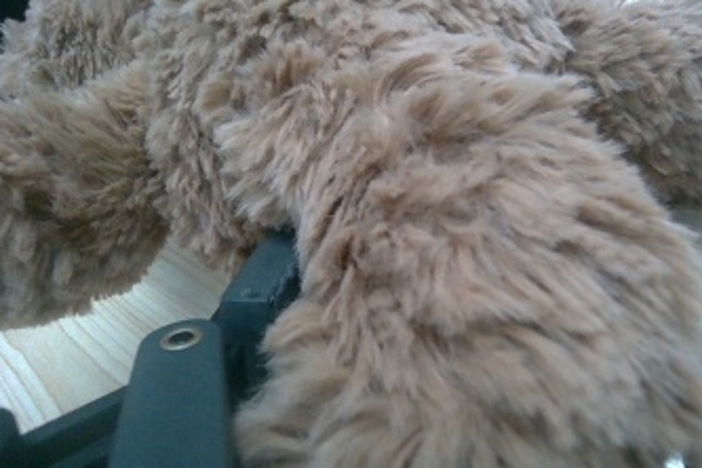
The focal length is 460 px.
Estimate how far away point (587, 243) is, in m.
0.06
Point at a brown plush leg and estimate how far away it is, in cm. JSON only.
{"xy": [57, 228], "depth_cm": 10.2}
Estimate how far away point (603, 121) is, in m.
0.12
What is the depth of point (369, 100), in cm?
7.7
